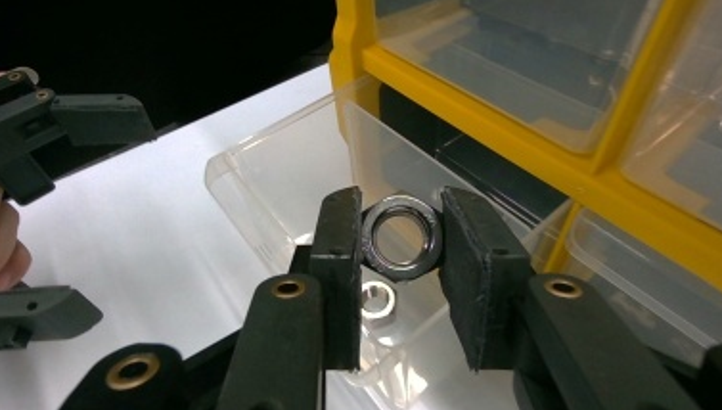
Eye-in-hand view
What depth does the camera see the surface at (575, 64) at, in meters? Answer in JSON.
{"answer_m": 0.126}
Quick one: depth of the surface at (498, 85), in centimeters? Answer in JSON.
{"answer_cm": 15.2}
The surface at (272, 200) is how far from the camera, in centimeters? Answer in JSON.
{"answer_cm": 21.7}
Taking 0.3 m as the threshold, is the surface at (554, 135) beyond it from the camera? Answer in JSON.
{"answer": false}
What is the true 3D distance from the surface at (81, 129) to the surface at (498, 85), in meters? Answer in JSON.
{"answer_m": 0.188}
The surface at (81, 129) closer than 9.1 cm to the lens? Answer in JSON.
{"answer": false}
